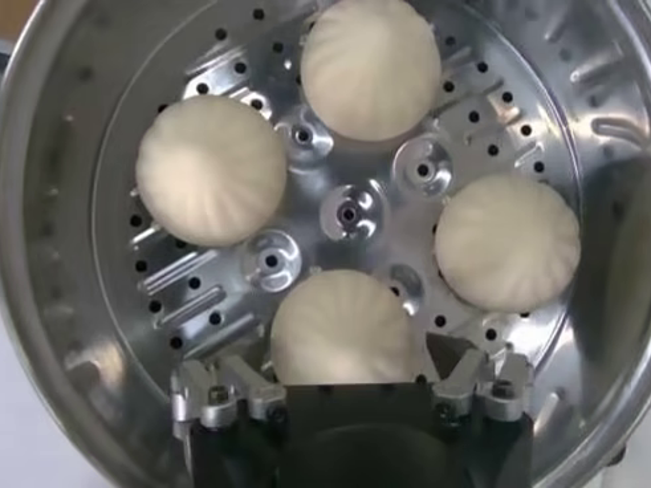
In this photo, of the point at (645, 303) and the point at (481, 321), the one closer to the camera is the point at (645, 303).
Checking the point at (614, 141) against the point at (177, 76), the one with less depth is the point at (614, 141).
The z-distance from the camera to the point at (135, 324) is 23.8 centimetres.
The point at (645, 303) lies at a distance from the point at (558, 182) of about 8.4 centimetres.
